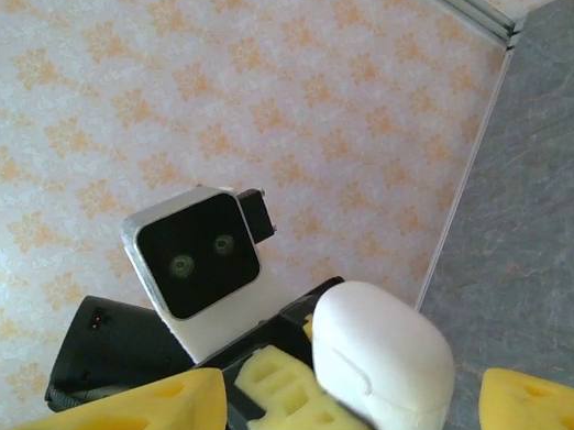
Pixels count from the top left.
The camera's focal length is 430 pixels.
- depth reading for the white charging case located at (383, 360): 10 centimeters
